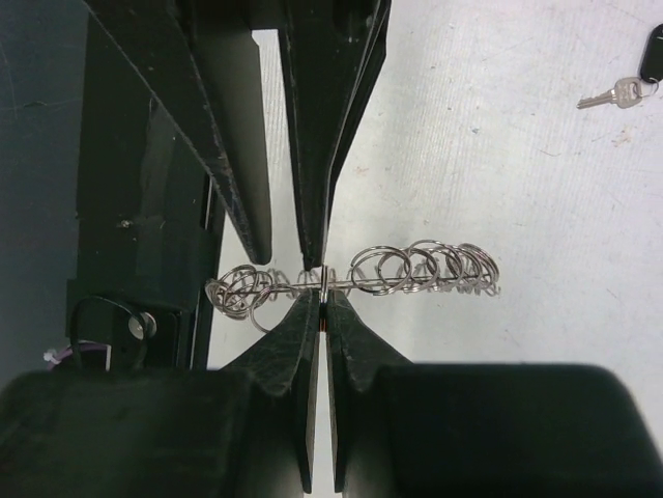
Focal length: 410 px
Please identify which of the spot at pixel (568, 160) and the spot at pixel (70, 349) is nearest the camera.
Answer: spot at pixel (568, 160)
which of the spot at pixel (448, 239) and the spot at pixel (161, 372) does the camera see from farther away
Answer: spot at pixel (448, 239)
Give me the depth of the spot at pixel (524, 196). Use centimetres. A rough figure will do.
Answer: 38
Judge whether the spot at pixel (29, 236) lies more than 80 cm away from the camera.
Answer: no
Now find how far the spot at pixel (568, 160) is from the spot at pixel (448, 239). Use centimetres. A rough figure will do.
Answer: 13
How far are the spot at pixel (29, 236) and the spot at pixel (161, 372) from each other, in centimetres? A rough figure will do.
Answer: 50
